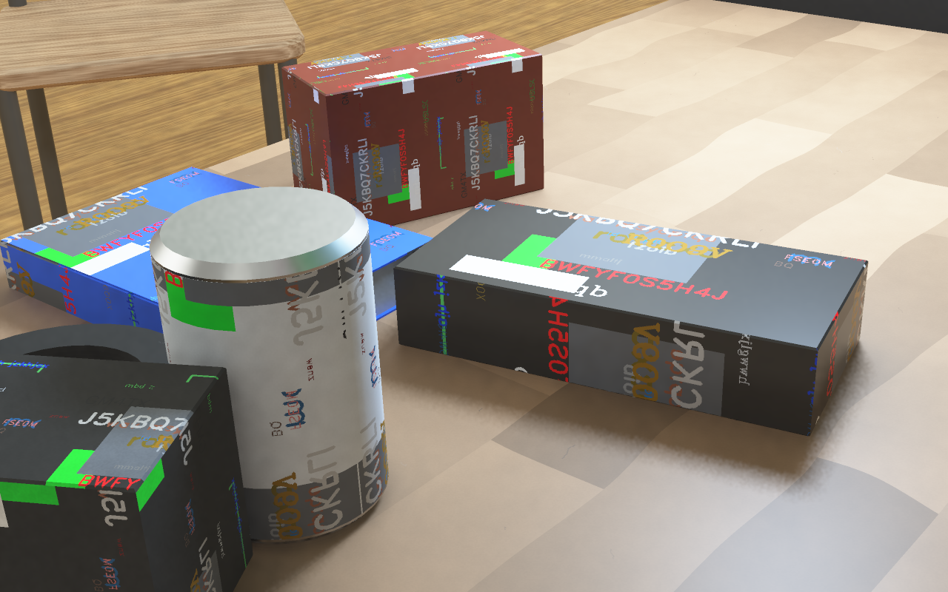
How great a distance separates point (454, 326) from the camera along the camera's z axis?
21.88 inches

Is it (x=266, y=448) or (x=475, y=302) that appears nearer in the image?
(x=266, y=448)

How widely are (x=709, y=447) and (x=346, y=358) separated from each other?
0.156 metres

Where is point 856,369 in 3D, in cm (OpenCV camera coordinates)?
(16.4, 3.2, 54.1)

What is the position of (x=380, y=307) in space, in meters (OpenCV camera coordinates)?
(-0.045, 0.005, 0.601)

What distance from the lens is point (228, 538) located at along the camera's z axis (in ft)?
1.366

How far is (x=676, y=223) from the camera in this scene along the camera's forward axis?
0.689 meters

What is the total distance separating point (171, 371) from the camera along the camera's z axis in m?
0.405

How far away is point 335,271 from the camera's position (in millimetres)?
409

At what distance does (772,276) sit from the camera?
53.5 centimetres

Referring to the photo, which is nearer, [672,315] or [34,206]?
[672,315]

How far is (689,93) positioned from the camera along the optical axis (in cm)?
89.7

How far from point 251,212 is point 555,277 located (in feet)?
0.513

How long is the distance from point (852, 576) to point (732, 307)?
0.425 ft

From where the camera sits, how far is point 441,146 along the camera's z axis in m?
0.696

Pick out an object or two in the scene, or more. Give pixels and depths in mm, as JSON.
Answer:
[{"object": "can", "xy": [283, 348], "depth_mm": 408}]

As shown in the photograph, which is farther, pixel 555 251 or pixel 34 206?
pixel 34 206

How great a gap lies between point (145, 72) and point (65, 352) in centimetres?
124.9
